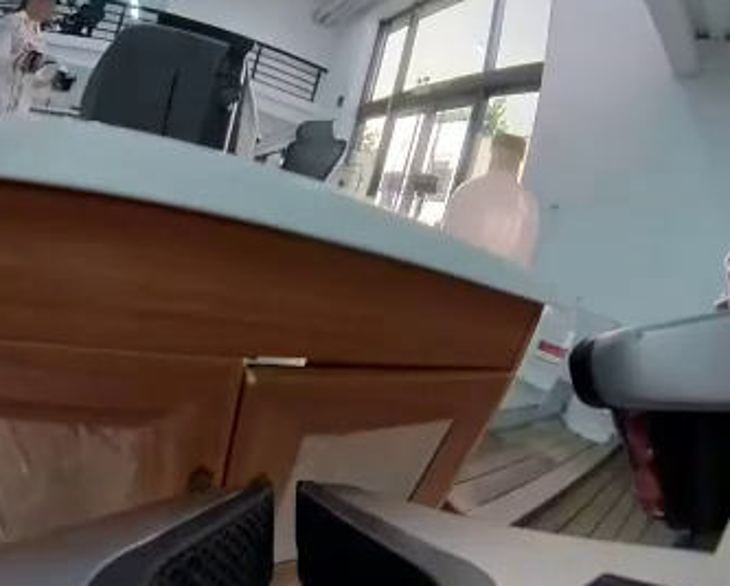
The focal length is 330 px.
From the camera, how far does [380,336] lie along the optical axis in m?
0.225

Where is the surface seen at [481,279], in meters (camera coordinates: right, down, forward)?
(0.083, -0.010, 0.241)

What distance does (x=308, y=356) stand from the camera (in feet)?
0.642

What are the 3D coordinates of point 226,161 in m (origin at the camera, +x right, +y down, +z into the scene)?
(-0.054, -0.055, 0.123)

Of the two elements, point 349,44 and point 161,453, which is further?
point 349,44

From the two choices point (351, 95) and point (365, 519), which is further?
point (351, 95)

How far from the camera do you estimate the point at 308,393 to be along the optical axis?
0.668 ft

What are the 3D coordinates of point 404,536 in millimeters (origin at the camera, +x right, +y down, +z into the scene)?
(12, 57, 68)

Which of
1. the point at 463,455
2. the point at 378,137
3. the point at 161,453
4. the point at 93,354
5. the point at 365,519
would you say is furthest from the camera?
the point at 378,137

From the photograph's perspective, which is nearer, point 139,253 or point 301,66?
point 139,253

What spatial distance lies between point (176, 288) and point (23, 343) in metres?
0.081

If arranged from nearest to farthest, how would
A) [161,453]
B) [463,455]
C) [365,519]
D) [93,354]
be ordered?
1. [365,519]
2. [93,354]
3. [161,453]
4. [463,455]

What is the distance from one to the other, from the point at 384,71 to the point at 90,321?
20.926 ft

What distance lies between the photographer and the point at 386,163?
483.1 cm

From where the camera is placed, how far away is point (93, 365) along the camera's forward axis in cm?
12.3

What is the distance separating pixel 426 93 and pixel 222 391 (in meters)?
5.133

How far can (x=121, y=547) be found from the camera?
0.160ft

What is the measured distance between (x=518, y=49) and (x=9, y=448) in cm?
473.7

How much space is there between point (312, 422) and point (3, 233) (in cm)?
20.8

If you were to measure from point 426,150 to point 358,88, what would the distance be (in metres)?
2.221

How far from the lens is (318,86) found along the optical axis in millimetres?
6105

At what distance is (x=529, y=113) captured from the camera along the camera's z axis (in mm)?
3263

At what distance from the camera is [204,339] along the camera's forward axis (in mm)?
155
